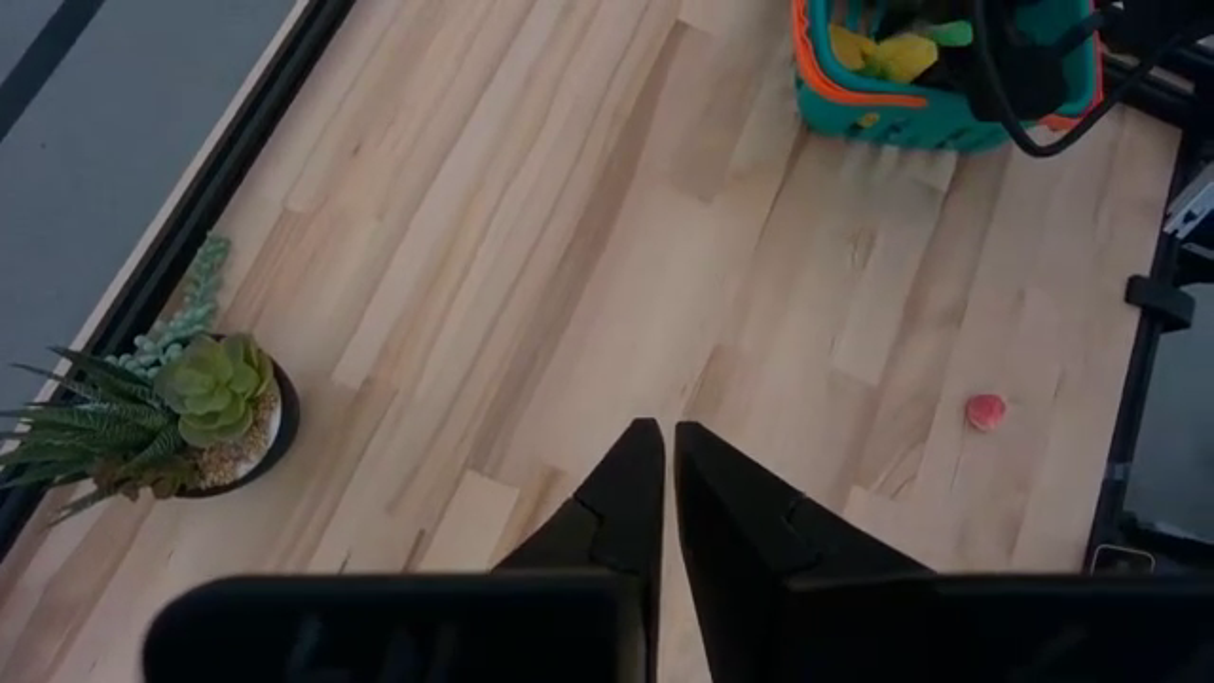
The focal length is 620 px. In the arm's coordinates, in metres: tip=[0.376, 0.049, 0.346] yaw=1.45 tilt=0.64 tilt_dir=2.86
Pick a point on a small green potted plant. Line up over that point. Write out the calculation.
Small green potted plant: pixel (211, 401)
Spot straight below the gripper: (571, 507)
Gap right in the image ≈ -0.219 m
Gap up in the image ≈ 0.058 m
Image right, in the arm's axes = (cos(yaw), sin(yaw)) = (cos(1.45), sin(1.45)) = (0.121, 0.993)
Image up, in the arm's axes = (-sin(yaw), cos(yaw)) = (-0.993, 0.121)
Move = gap right × image right + gap up × image up = -0.219 × (0.121, 0.993) + 0.058 × (-0.993, 0.121) = (-0.084, -0.210) m
Target = tip + move = (0.376, 0.049) + (-0.084, -0.210) = (0.292, -0.161) m
Distance to move = √((-0.084)² + (-0.210)²) = 0.226 m
Lined up before moving (within 0.02 m)? 0.226 ≥ 0.02, so no
